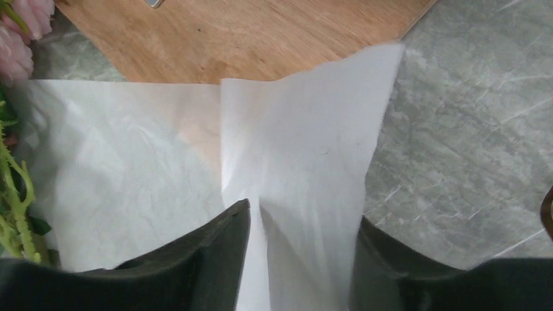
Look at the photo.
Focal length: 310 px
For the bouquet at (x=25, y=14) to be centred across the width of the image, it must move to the right.
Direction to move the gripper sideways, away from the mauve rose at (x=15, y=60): right.
